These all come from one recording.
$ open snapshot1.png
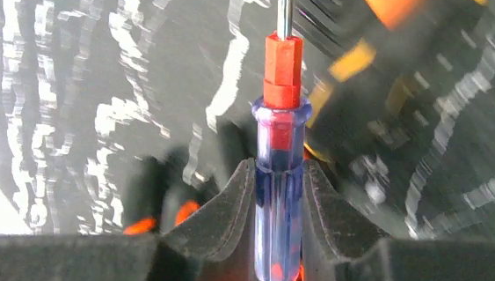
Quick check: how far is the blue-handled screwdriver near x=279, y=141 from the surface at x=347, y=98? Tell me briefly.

50 millimetres or so.

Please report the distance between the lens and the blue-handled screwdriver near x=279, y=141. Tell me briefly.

Maybe 127 millimetres.

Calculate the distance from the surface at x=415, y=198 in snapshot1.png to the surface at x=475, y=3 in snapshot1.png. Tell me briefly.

It's about 79 millimetres.

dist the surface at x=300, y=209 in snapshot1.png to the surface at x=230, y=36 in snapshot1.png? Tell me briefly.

Approximately 99 millimetres.

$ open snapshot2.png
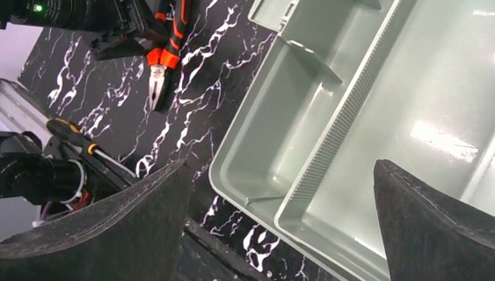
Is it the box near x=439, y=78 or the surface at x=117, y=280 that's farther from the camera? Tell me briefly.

The box near x=439, y=78 is more distant.

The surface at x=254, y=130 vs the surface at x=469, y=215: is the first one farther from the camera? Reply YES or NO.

YES.

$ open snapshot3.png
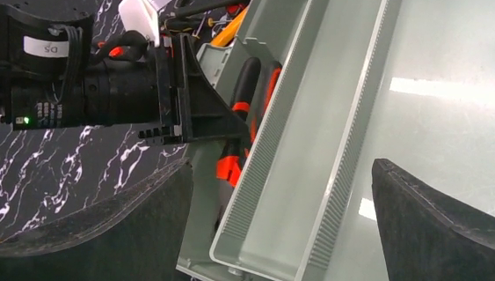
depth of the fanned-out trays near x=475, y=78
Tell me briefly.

It's about 236 millimetres away.

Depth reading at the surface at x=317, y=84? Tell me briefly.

About 360 millimetres.

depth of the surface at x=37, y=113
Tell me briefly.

The camera is 292 millimetres from the surface at x=37, y=113.

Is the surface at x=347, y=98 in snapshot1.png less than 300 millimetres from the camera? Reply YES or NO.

YES.

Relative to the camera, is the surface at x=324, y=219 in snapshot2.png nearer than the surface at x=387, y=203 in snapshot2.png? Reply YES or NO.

NO.

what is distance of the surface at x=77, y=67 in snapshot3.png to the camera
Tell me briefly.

Maybe 278 millimetres.

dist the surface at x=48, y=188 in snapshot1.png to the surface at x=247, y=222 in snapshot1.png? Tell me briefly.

I get 348 millimetres.

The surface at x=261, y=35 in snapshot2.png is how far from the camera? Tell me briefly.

That's 511 millimetres.

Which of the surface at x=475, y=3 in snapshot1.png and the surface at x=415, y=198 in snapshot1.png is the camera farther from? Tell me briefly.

Probably the surface at x=415, y=198 in snapshot1.png.

